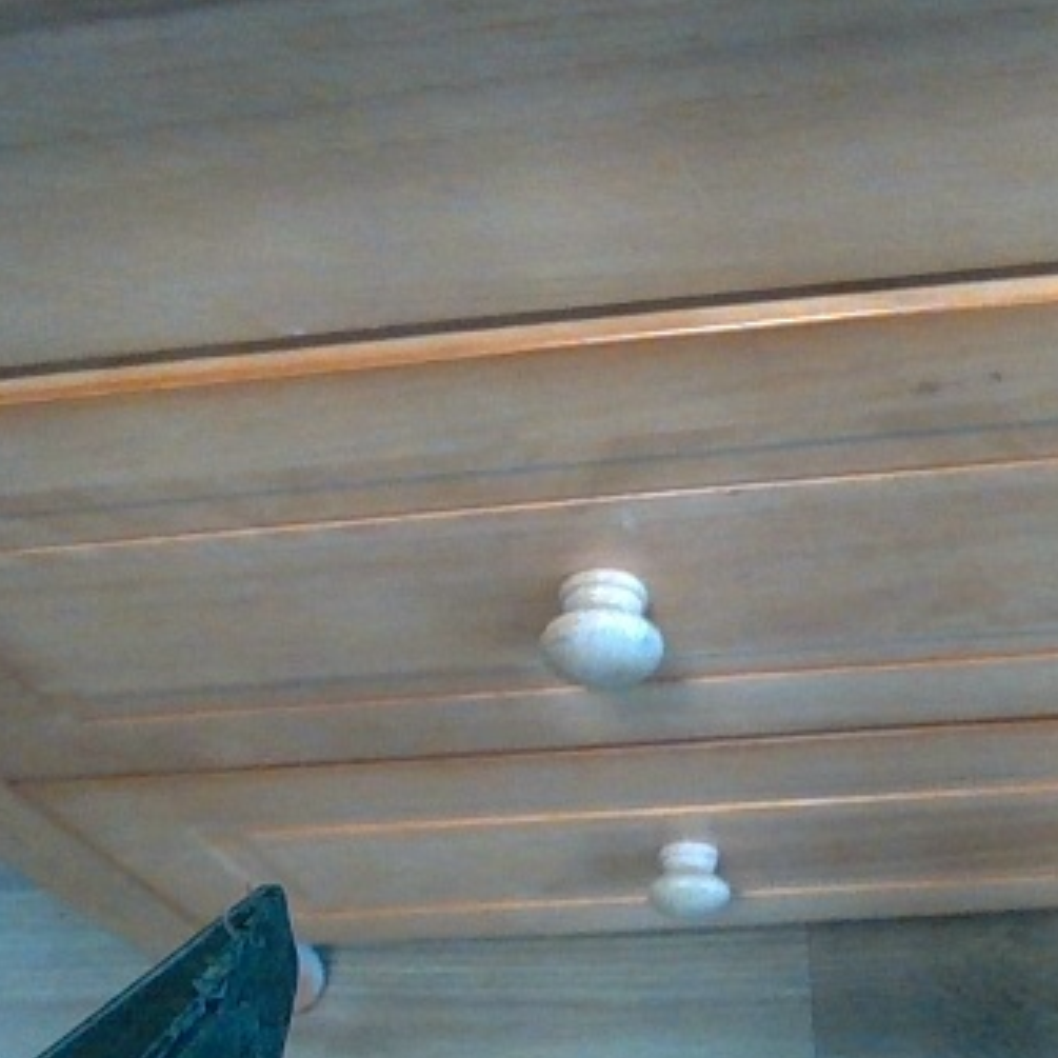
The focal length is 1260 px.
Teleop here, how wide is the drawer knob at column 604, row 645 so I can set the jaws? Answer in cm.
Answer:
2.3
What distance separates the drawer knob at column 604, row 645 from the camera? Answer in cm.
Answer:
25.5
